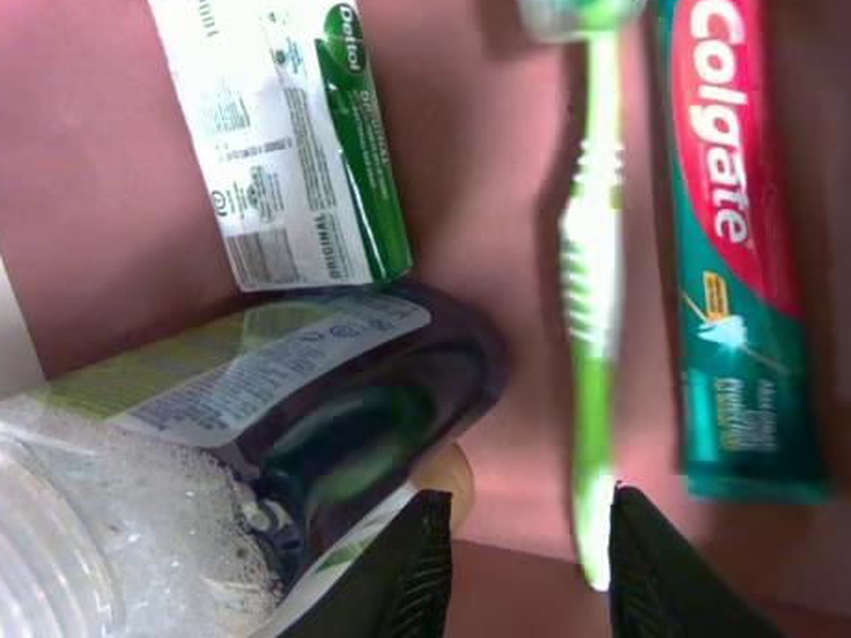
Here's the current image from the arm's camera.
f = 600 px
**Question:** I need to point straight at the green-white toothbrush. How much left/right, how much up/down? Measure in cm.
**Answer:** right by 1.4, then up by 7.3

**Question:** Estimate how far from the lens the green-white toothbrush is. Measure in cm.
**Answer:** 12.9

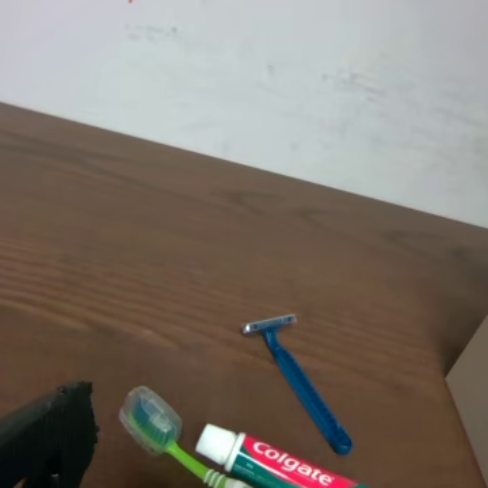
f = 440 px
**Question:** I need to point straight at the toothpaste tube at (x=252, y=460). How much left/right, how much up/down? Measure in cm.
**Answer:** left by 2.3, then down by 14.0

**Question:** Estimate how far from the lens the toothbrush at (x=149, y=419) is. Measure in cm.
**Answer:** 24.5

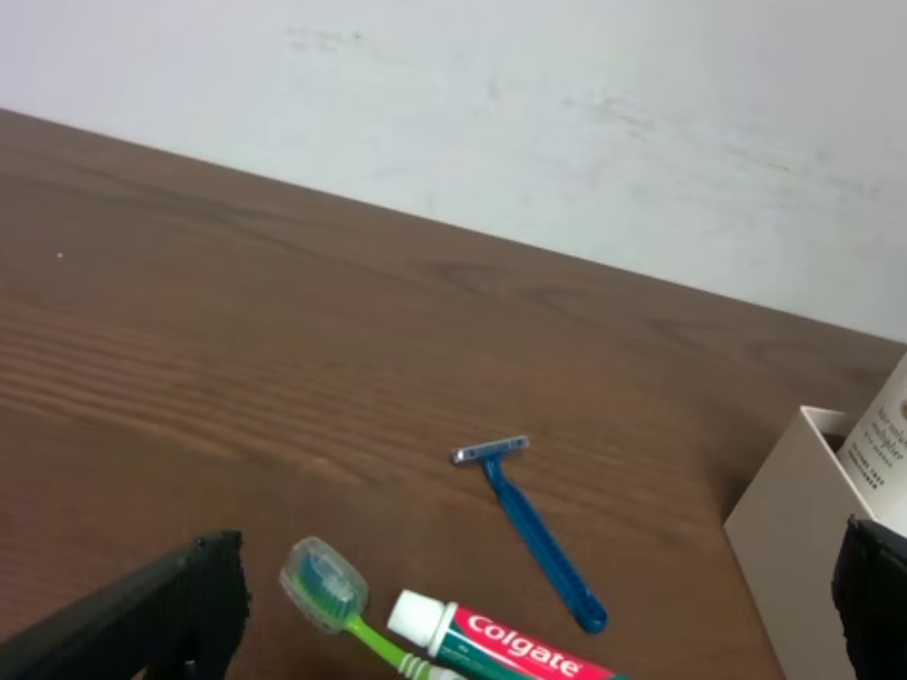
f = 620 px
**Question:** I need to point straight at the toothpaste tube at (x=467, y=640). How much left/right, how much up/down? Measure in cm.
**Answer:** left by 2.3, then down by 14.1

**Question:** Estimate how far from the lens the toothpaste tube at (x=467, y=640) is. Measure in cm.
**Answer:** 24.2

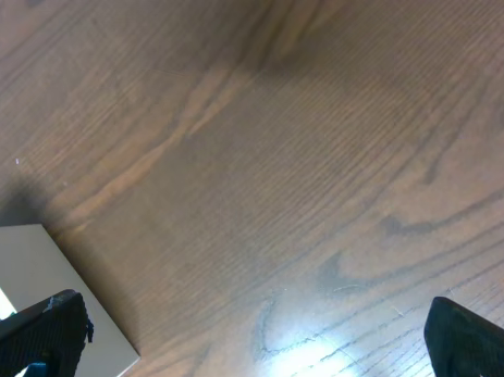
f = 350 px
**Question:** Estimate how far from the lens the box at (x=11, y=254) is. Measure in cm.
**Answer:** 33.4

